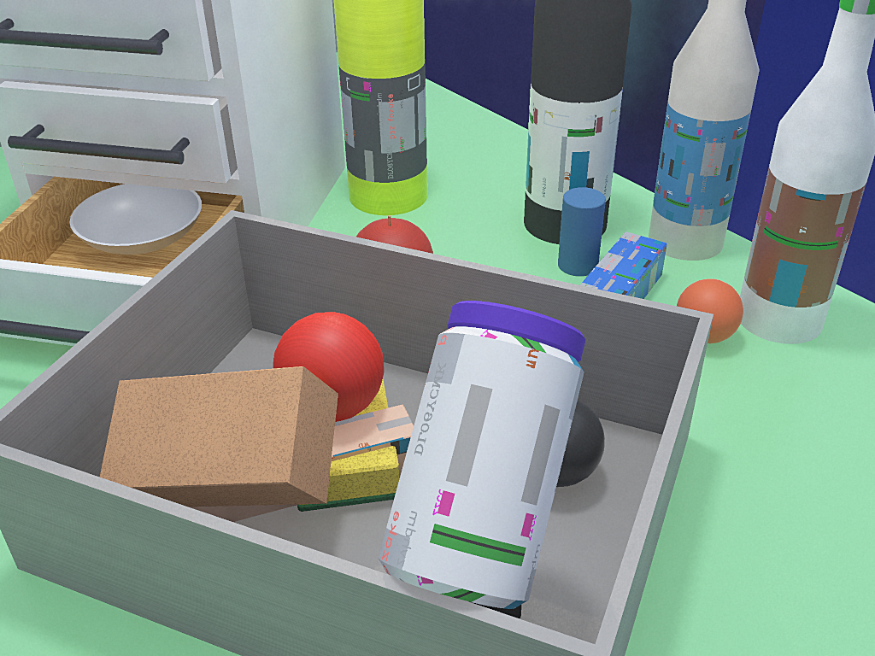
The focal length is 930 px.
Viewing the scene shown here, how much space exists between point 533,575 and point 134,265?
57.0cm

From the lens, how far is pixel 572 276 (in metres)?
0.915

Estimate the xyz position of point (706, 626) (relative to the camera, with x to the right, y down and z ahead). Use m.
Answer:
(0.172, 0.191, 0.597)

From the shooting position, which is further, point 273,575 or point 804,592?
point 804,592

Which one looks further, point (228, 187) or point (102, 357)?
point (228, 187)

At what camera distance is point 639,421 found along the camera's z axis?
73.4 centimetres

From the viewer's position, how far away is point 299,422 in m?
0.578

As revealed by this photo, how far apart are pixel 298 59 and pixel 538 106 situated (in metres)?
0.238

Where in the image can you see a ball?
(716, 304)

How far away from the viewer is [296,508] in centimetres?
67.6

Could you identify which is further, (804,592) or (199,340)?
(199,340)

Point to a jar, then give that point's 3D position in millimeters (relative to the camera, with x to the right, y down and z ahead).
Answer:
(485, 454), at (24, 64, 473)

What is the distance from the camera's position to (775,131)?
102.82 inches

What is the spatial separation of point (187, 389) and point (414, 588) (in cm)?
22.3

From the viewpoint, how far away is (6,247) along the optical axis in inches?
33.55

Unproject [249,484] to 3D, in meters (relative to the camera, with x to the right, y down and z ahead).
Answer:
(-0.114, 0.095, 0.568)

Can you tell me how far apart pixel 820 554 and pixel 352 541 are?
0.323m

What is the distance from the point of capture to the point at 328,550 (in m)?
0.646

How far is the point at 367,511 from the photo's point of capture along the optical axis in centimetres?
67.3
